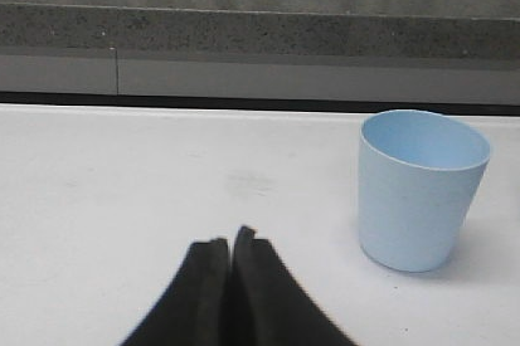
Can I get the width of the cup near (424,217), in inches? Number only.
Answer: 2.6
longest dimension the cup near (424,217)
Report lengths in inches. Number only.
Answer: 4.1
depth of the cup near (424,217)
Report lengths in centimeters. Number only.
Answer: 35.8
